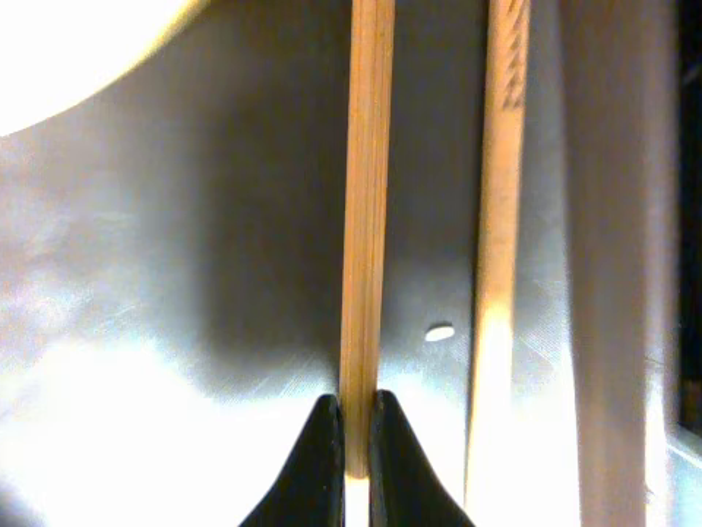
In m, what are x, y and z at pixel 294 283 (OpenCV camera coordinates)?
(-0.013, 0.004, 0.107)

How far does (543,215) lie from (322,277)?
51mm

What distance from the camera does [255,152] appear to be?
0.102 m

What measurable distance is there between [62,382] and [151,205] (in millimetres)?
47

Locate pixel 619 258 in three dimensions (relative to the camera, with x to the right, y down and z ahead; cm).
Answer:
(5.8, -0.1, 10.3)

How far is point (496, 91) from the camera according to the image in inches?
3.89

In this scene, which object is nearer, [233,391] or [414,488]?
[414,488]

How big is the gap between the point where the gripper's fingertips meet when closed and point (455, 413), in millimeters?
32

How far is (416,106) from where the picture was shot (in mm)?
101

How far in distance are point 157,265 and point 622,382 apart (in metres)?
0.108

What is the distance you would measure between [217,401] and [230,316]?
2.1 centimetres

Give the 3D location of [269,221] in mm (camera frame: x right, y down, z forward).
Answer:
(-18, -9, 105)

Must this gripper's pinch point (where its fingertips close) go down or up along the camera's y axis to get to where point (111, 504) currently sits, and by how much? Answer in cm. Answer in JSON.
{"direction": "down", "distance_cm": 2.5}

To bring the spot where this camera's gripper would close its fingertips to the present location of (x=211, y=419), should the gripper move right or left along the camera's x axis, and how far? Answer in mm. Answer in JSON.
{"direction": "left", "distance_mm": 32}

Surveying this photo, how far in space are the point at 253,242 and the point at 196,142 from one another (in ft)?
0.080

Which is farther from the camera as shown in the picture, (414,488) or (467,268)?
(467,268)

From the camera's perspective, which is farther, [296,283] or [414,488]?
[296,283]

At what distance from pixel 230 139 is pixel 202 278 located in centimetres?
3.1

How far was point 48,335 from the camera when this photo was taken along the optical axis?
0.352 feet

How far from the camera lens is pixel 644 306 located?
10.2cm

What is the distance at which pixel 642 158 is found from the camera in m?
0.097

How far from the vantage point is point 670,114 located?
3.69 inches

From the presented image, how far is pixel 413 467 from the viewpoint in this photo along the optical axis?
6.7 cm

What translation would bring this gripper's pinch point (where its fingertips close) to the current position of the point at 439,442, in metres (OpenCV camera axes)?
(0.022, 0.009, 0.020)

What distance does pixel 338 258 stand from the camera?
10.6cm
